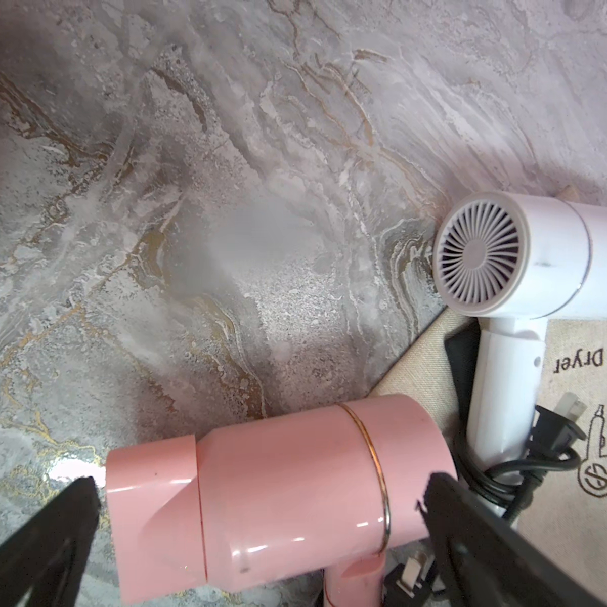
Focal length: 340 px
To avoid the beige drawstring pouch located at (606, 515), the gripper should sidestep left.
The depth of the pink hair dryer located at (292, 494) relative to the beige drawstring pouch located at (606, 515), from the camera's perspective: closer.
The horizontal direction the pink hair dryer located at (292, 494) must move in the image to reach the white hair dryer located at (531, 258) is right.
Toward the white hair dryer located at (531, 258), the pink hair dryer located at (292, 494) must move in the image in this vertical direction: up.
